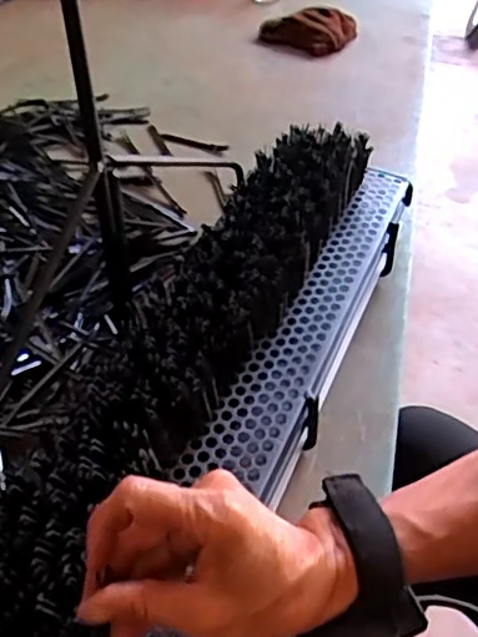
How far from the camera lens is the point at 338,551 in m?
0.35

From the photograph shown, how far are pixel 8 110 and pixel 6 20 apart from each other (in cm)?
32.5

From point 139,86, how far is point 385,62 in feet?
1.20

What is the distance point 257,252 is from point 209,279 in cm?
4.7

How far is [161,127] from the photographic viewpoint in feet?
2.85

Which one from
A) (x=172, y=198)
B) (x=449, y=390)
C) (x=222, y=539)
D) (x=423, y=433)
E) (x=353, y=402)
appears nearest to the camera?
(x=222, y=539)

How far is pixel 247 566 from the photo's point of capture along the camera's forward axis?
32.0cm

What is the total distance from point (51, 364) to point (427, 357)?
913 mm

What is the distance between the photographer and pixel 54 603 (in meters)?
0.36

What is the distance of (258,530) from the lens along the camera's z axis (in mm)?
325

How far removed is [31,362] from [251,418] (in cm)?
20.4

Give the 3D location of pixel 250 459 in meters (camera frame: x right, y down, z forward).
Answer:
(0.008, 0.091, 0.474)

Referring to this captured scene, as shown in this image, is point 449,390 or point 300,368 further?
point 449,390

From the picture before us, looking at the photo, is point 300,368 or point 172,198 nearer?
point 300,368

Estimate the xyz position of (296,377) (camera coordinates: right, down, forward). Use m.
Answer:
(0.042, 0.042, 0.519)

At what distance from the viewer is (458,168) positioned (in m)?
1.75

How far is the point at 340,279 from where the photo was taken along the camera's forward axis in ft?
1.93

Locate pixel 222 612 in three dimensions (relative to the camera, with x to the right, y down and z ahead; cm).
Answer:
(-0.7, 12.8, 32.4)

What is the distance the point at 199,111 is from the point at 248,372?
0.48 m

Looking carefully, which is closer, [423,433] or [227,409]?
[227,409]

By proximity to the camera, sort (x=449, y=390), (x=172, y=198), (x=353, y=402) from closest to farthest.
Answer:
(x=353, y=402)
(x=172, y=198)
(x=449, y=390)

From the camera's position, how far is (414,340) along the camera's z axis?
137.1cm

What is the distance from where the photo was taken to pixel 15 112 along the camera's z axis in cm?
87.6
